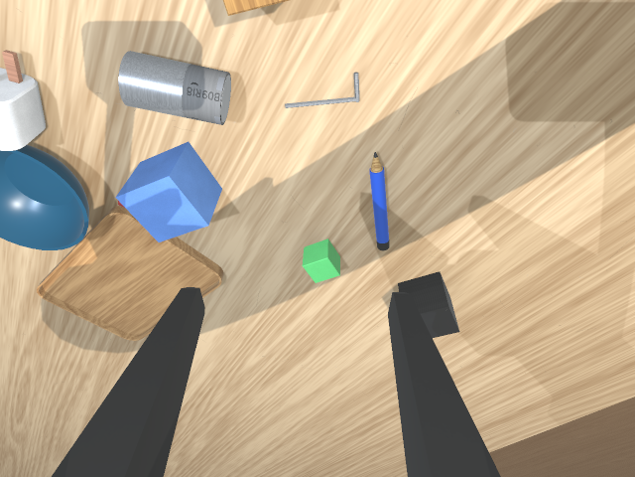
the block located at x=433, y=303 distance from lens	35.7 cm
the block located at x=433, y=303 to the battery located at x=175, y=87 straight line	27.1 cm
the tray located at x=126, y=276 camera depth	39.7 cm
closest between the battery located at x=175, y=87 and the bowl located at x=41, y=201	the battery
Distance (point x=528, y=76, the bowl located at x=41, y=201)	38.7 cm
